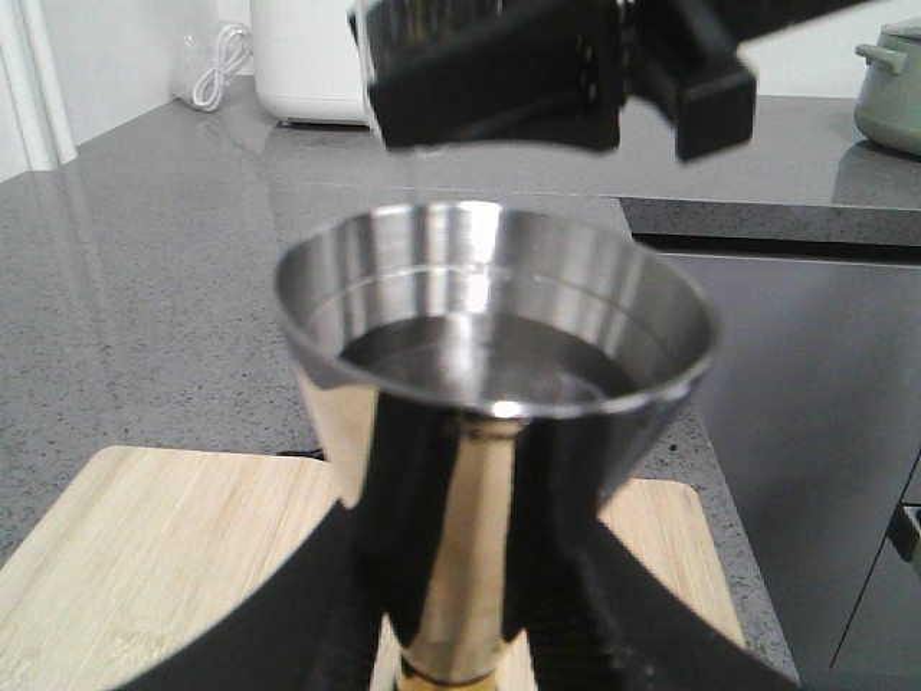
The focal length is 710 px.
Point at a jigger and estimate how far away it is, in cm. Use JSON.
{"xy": [497, 356], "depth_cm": 10.0}
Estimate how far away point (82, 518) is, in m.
0.287
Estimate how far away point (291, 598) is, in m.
0.071
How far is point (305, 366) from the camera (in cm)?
6.7
